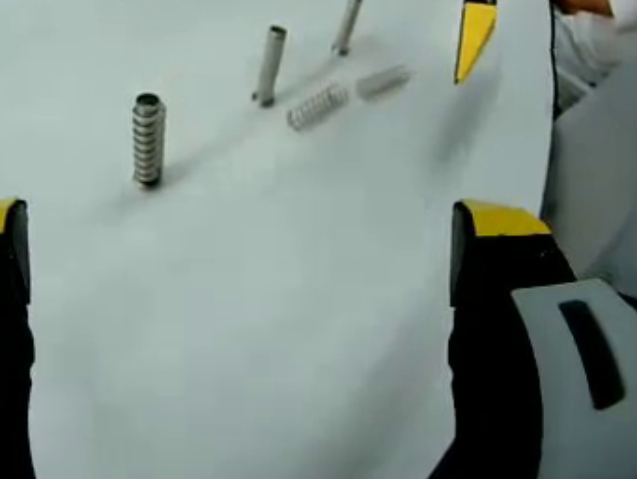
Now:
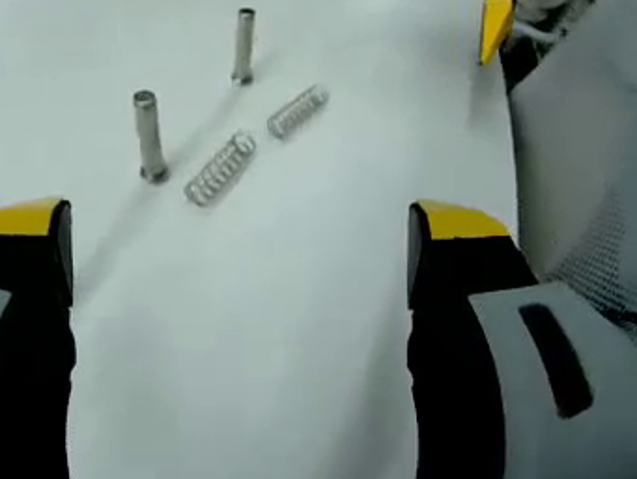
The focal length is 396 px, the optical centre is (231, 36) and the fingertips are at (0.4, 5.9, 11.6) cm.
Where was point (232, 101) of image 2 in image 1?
[332, 63]
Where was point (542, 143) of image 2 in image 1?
[572, 162]
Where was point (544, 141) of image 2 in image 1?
[574, 161]
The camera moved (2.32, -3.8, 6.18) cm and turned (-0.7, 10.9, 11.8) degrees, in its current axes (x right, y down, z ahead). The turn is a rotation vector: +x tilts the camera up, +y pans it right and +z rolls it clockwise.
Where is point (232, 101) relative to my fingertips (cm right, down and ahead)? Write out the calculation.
In image 1: (332, 63)
Lens distortion: small
Corrected for the turn = (332, 63) rotated by (0.7, -10.9, -11.8) degrees = (258, 44)
Parallax in y = 44 − 101 = -57 px
Pixels from centre = 44 − 36 = 8 px
Depth = (focal length × move down − pixels from centre × move ahead) ÷ parallax = (396 × (-3.8) − 8 × 6.18) ÷ (-57) = (-1504.8 − 49.44) ÷ (-57) = -1554.24 ÷ (-57) = 27.3 cm
Right of the camera = (x − centre x) × depth ÷ focal length = (232 − 231) × 27.3 ÷ 396 = 0.1 cm
Down from the camera = (y − centre y) × depth ÷ focal length = (101 − 36) × 27.3 ÷ 396 = 4.5 cm
From the fingertips = (right, down, depth) − fingertips = (0.1, 4.5, 27.3) − (0.4, 5.9, 11.6) = (-0.3, -1.4, 15.7) cm
Between the fingers? no
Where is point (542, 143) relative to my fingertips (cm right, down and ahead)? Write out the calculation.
In image 1: (572, 162)
Lens distortion: too large to triangulate
Depth ≈ 21.8 cm
Right of the camera ≈ 23.0 cm
Down from the camera ≈ 7.9 cm
From the fingertips = (right, down, depth) − fingertips = (23.0, 7.9, 21.8) − (0.4, 5.9, 11.6) = (22.6, 2.0, 10.2) cm
Between the fingers? no
